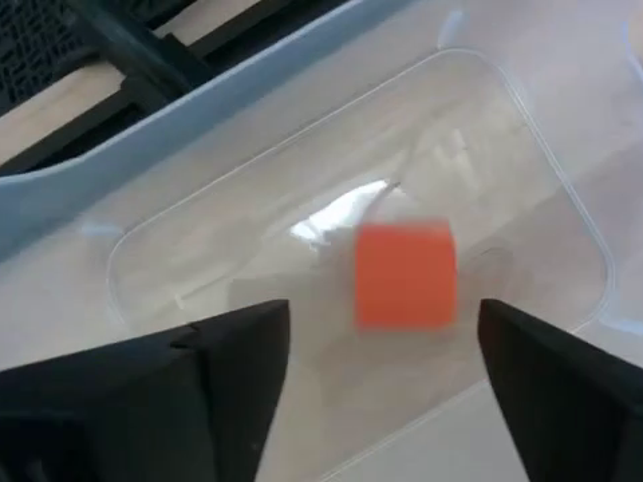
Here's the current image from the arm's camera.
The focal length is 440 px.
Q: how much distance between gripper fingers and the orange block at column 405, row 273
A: About 4.3 centimetres.
